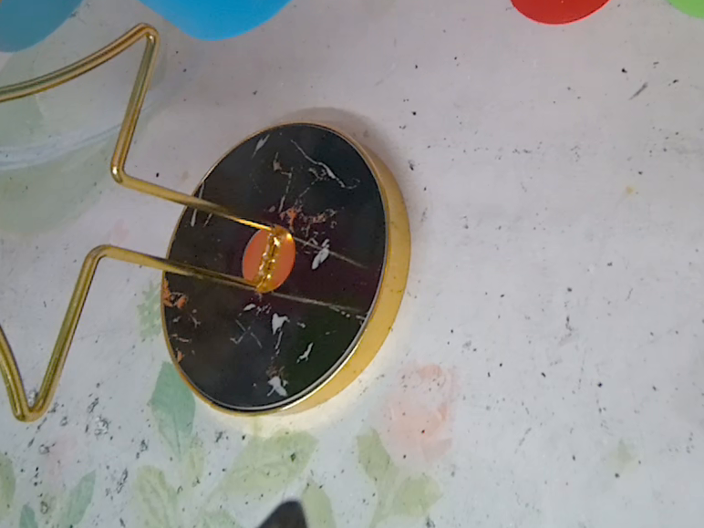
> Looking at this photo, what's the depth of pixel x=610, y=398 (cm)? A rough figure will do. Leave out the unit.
27
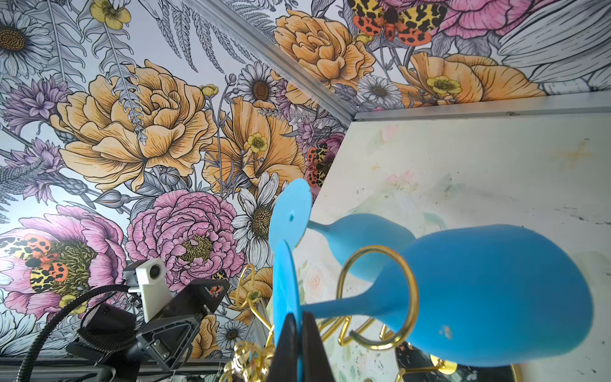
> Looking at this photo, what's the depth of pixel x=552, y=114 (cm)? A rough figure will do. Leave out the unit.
31
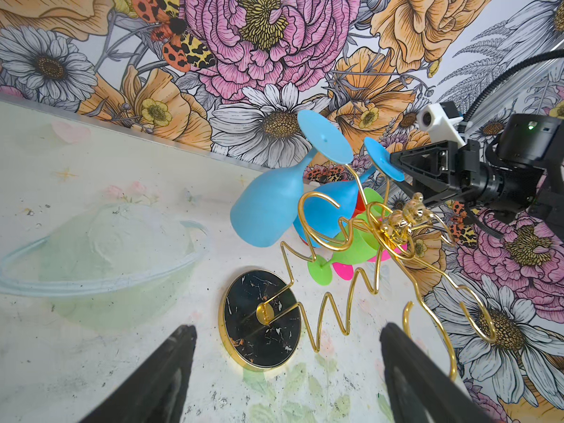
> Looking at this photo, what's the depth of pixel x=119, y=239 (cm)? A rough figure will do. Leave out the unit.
39
